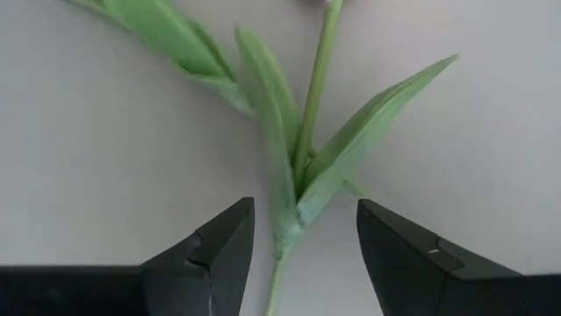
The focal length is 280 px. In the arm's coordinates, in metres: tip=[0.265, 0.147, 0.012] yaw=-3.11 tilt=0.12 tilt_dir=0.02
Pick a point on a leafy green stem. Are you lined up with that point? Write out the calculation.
Leafy green stem: at (301, 167)
Spot straight below the gripper: (309, 207)
Gap right in the image ≈ -0.004 m
Gap up in the image ≈ 0.014 m
Image right, in the arm's axes = (cos(yaw), sin(yaw)) = (cos(-3.11), sin(-3.11)) = (-1.000, -0.032)
Image up, in the arm's axes = (-sin(yaw), cos(yaw)) = (0.032, -1.000)
Move = gap right * image right + gap up * image up = -0.004 * (-1.000, -0.032) + 0.014 * (0.032, -1.000) = (0.004, -0.014) m
New position = tip + move = (0.265, 0.147) + (0.004, -0.014) = (0.269, 0.133) m
Distance to move = sqrt(0.004^2 + (-0.014)^2) = 0.015 m
Lined up (within 0.02 m)? 0.015 < 0.02, so yes
